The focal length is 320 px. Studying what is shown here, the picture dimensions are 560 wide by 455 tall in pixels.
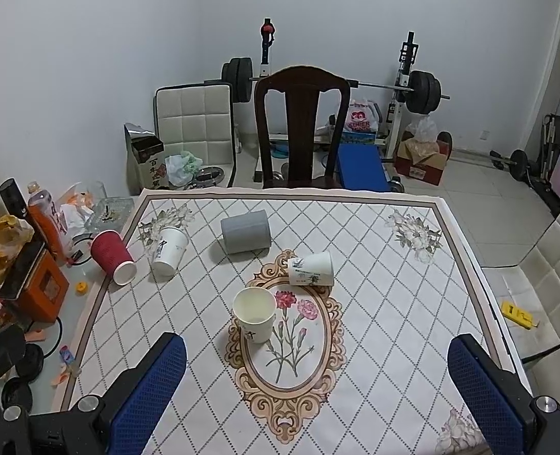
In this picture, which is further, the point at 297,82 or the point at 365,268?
the point at 297,82

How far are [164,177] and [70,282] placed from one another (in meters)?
0.74

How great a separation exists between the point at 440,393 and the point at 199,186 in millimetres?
1251

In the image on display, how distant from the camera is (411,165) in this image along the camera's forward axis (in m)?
2.14

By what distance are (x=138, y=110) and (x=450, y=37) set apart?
7.255ft

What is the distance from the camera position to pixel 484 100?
2153mm

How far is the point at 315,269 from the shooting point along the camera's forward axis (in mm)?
584

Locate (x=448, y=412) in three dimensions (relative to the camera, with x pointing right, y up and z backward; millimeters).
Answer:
(274, -308, -404)

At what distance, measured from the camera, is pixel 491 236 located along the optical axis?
1736 millimetres

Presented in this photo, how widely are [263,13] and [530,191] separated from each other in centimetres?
268.1

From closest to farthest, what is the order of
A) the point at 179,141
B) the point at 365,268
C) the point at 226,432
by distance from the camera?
the point at 226,432
the point at 365,268
the point at 179,141

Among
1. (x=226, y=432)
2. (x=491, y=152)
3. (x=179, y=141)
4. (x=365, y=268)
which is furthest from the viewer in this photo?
(x=491, y=152)

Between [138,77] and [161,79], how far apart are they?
27.2 cm

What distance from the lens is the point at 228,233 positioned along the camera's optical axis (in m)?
0.64

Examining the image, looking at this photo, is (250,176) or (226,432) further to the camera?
(250,176)

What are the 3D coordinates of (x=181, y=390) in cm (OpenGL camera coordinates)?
(-17.0, -26.6, -45.8)

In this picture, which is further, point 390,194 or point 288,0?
point 288,0

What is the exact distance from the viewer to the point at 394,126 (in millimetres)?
2157

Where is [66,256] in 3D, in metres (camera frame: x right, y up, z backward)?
(-0.545, -0.063, -0.668)

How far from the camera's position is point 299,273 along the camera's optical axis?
59.0cm

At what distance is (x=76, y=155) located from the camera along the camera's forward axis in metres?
0.86

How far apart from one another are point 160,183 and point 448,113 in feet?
7.58

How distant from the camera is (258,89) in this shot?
1.24 m
